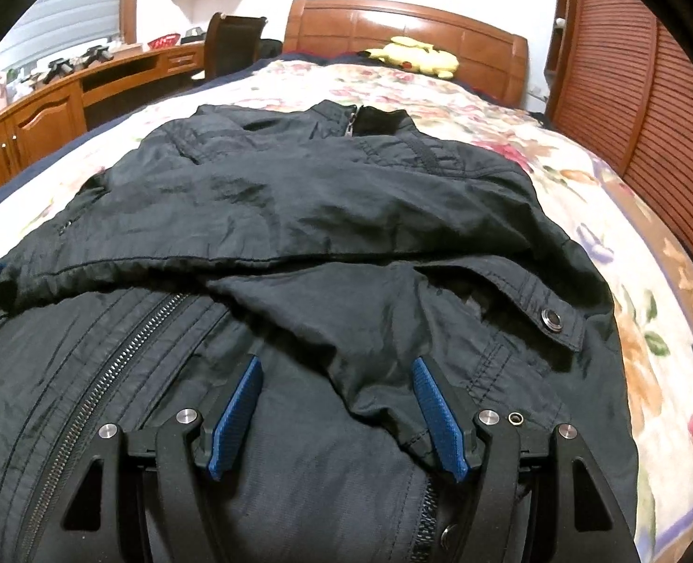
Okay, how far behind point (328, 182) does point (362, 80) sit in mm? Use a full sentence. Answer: Measured from the camera, point (362, 80) sits behind point (328, 182) by 838 millimeters.
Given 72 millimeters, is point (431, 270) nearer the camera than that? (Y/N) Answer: N
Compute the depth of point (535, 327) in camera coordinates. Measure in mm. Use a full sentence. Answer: The camera sees point (535, 327) at a depth of 138 millimeters.
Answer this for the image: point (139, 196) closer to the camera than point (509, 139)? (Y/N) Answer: Y
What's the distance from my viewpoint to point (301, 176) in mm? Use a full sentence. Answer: The distance between the lens and point (301, 176) is 164 millimeters.
